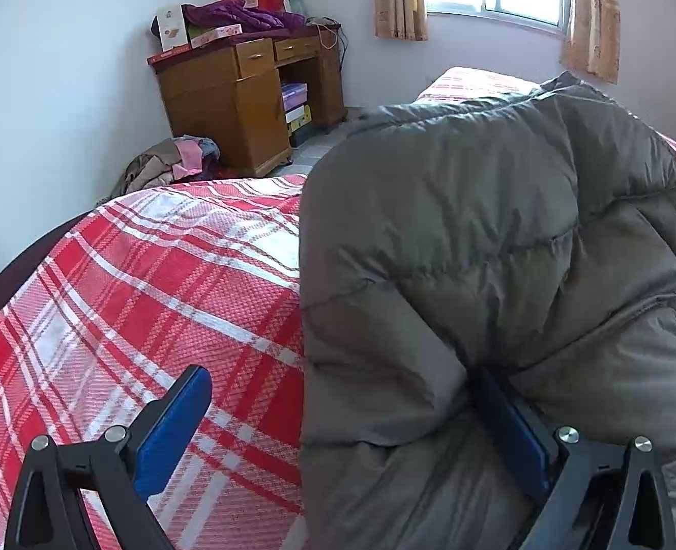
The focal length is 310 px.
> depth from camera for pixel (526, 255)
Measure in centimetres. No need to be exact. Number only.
9
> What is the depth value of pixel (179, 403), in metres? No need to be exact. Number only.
0.08
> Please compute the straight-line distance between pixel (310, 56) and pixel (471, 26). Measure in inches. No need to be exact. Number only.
41
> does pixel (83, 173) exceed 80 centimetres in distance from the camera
Yes.
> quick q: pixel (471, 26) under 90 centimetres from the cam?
No.
